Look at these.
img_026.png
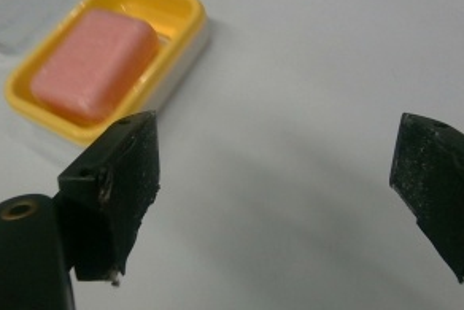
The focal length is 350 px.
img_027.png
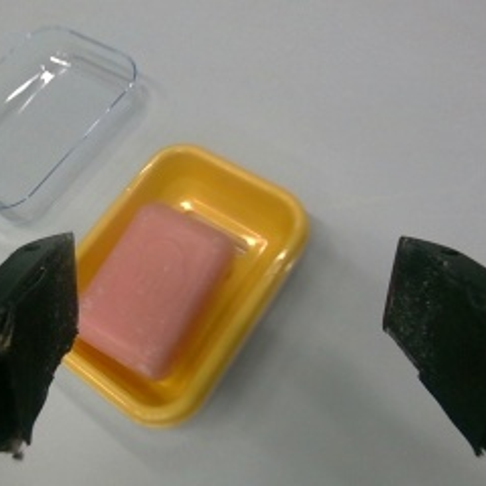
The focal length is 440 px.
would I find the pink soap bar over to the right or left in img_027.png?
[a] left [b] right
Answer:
a
